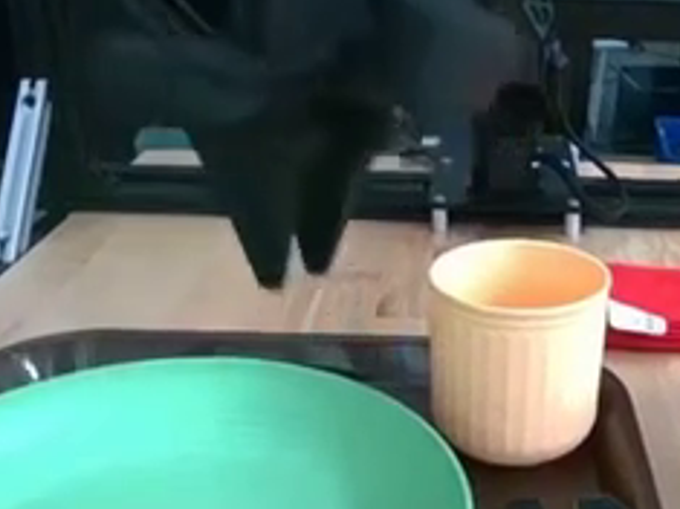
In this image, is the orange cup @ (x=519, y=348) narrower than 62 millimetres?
no
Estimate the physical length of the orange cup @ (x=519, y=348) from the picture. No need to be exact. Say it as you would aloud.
one hundred fifteen millimetres
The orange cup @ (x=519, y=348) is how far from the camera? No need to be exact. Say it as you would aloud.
four hundred sixteen millimetres
